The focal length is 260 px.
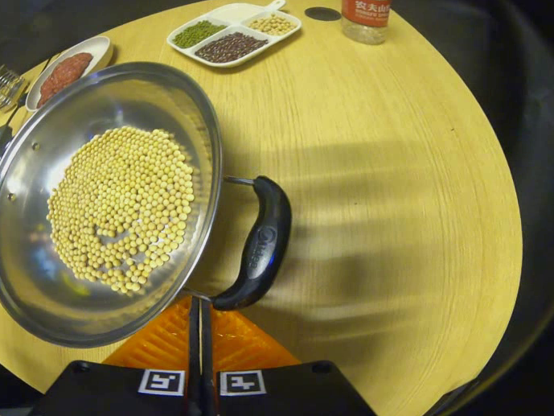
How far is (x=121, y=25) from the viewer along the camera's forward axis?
0.358 m

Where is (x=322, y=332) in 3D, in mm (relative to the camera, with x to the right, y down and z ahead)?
(40, 102, 169)

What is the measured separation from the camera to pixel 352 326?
16.9 centimetres

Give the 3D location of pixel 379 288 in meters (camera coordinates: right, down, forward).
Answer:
(0.081, 0.067, 0.177)

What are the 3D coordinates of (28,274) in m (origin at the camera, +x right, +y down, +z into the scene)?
(-0.236, 0.085, 0.159)

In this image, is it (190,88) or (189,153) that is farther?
(189,153)

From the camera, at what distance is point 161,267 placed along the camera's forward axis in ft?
0.598

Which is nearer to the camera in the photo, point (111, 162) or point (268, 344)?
point (268, 344)

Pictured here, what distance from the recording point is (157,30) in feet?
1.053

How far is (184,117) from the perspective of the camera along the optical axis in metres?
0.195

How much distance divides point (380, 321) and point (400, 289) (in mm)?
30

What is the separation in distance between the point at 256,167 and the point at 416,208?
0.142 m

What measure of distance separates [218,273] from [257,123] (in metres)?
0.154

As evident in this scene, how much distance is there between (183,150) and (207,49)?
17.8cm

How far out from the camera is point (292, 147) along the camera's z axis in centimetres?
21.9

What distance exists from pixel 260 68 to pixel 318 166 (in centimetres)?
15.2

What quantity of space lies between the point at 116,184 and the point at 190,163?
8.0 centimetres

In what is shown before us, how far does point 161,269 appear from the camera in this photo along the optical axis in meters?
0.181

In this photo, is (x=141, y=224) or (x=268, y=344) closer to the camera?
(x=268, y=344)

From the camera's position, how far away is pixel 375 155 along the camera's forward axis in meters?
0.210

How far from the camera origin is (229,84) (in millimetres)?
251
